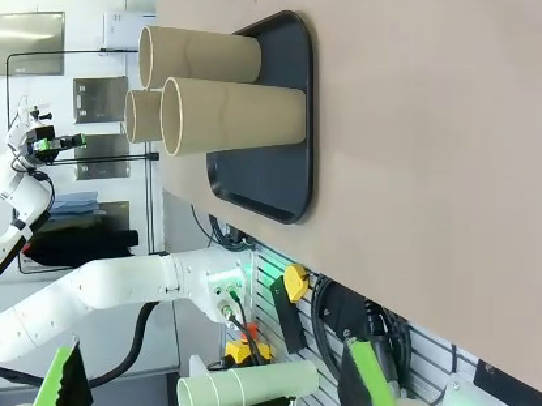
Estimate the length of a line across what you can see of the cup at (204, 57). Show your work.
Physical size: about 16.8 cm
Opposite edges: (139, 57), (260, 57)
Size in the image = 260 - 139 = 121 px
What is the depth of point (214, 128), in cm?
48.3
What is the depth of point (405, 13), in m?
0.36
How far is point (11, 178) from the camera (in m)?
1.12
